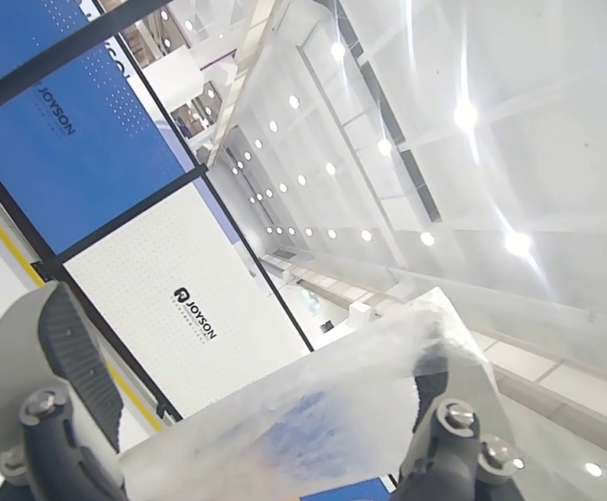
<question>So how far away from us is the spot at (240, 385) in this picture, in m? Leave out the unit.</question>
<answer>2.41</answer>
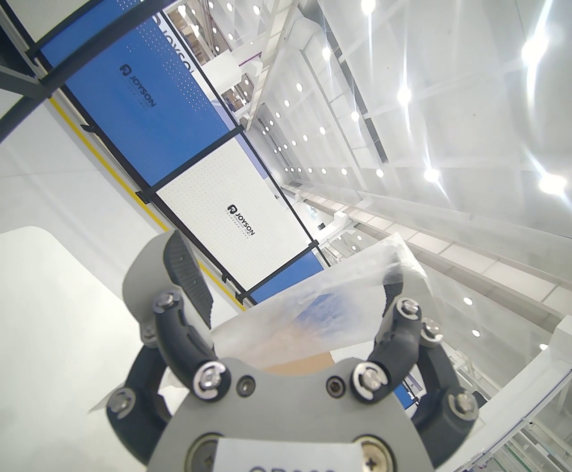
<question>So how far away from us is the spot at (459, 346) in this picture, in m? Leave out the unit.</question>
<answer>9.88</answer>
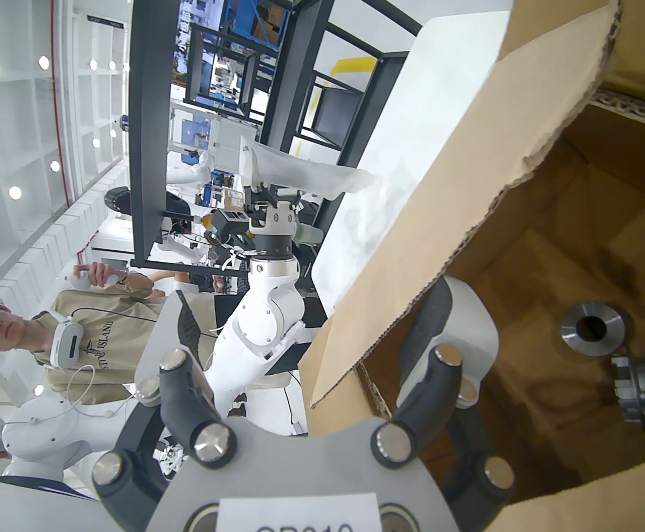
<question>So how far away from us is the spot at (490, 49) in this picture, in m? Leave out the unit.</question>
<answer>0.28</answer>
